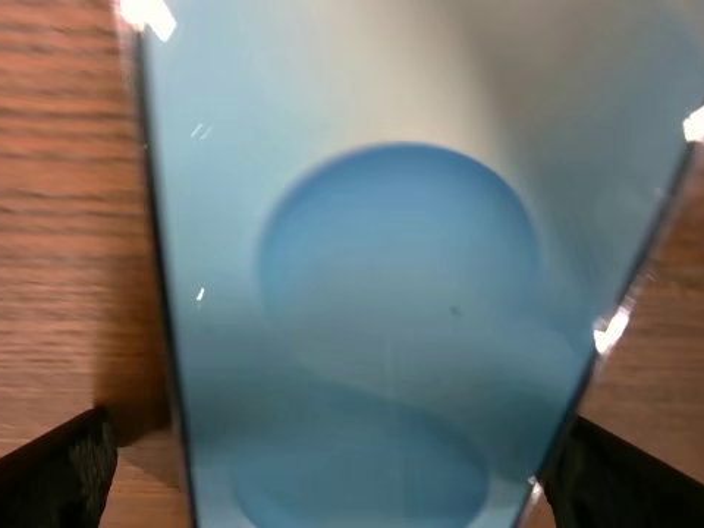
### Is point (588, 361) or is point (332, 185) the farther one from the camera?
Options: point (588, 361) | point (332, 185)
point (588, 361)

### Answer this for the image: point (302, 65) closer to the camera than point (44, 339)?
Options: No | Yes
Yes

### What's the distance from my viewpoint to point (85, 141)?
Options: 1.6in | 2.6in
2.6in

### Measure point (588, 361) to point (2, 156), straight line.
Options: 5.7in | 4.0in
4.0in

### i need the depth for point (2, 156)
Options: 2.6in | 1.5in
2.6in

